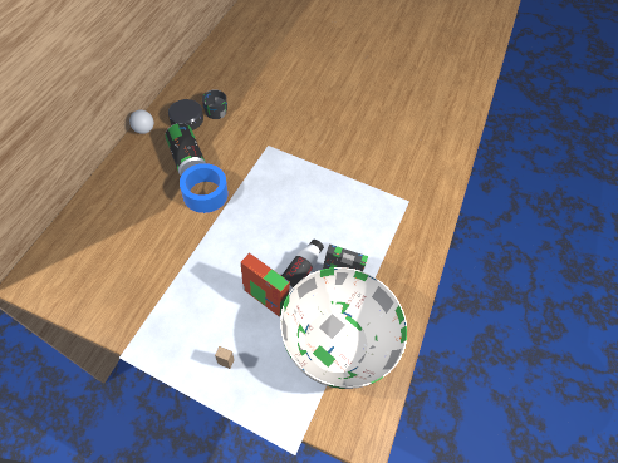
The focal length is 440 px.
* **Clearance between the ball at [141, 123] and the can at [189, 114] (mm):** 39
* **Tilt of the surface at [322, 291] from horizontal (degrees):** 61
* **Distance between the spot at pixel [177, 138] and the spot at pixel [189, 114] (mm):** 113
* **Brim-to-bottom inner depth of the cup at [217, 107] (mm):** 40
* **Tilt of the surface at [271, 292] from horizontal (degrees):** 89
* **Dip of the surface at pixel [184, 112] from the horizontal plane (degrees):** 0
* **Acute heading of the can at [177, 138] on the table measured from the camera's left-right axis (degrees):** 66
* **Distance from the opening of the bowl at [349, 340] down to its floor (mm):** 100
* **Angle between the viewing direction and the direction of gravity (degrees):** 33
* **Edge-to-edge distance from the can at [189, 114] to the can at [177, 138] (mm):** 25
